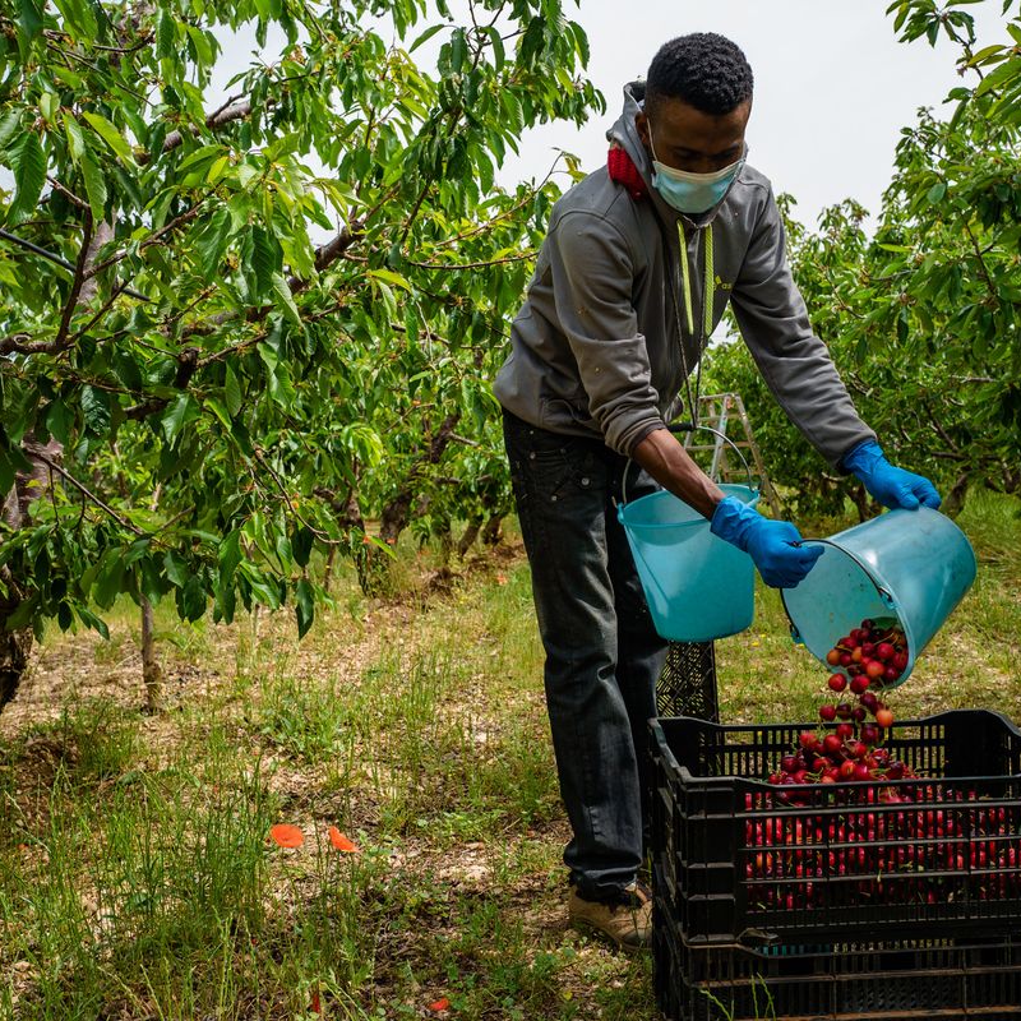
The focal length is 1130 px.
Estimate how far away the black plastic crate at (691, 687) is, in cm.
302.7
